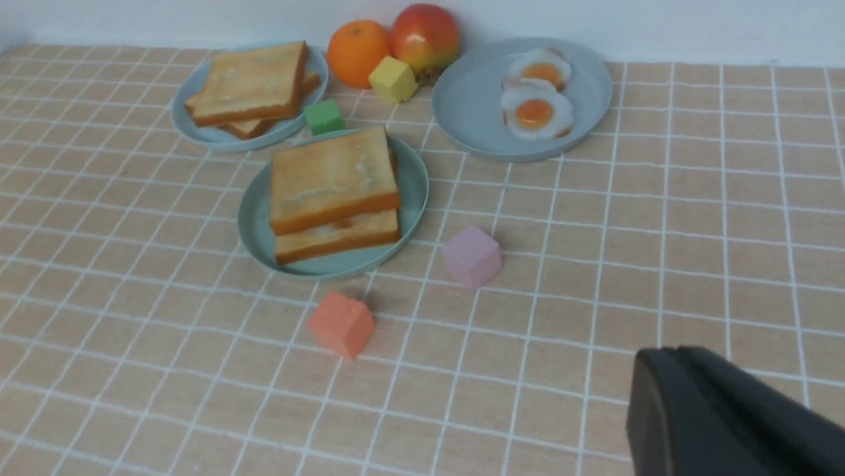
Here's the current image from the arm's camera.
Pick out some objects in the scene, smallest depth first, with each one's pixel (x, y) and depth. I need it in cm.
- orange cube: [341, 324], 46.7 cm
- purple cube: [471, 256], 48.7 cm
- toast sandwich: [314, 185], 55.1 cm
- green plate: [255, 233], 58.1 cm
- fried egg: [533, 110], 61.2 cm
- red yellow apple: [426, 38], 63.3 cm
- green cube: [325, 116], 63.4 cm
- yellow cube: [393, 81], 64.6 cm
- fried egg: [549, 65], 64.7 cm
- blue plate: [465, 98], 65.5 cm
- orange fruit: [358, 47], 66.2 cm
- toast sandwich: [263, 82], 68.3 cm
- blue plate: [214, 138], 68.9 cm
- toast sandwich: [311, 80], 70.4 cm

